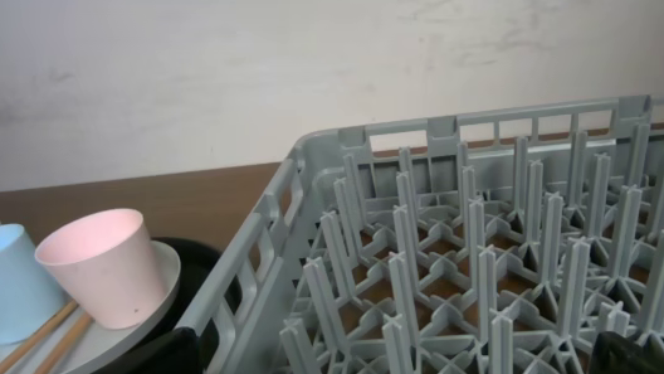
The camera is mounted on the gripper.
The object referred to as the smooth tapered pale-pink cup seen at (97, 263) is roughly 10 cm long.
